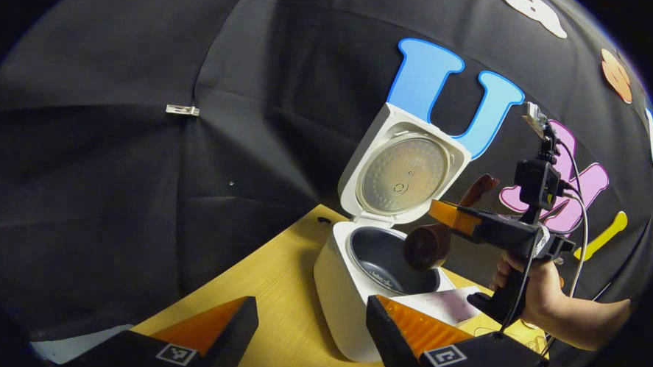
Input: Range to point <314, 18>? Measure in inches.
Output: I'd estimate 20 in.
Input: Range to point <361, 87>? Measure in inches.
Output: I'd estimate 22 in.
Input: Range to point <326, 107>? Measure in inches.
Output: I'd estimate 24 in.
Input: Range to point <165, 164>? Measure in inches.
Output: I'd estimate 20 in.
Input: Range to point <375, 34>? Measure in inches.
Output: I'd estimate 19 in.
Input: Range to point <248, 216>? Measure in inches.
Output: I'd estimate 31 in.
